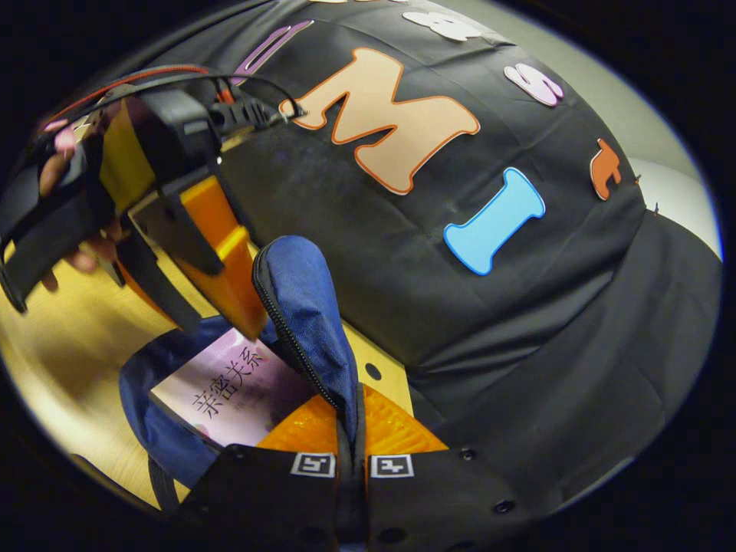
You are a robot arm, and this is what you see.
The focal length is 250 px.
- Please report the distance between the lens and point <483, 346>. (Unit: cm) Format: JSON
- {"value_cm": 61.0}
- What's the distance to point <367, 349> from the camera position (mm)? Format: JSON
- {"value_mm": 595}
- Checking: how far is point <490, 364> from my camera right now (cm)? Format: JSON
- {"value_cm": 62.8}
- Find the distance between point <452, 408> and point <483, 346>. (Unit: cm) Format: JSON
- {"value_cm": 28.4}
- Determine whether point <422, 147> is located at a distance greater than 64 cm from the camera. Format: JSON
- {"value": false}
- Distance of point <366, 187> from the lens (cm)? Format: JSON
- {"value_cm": 49.0}
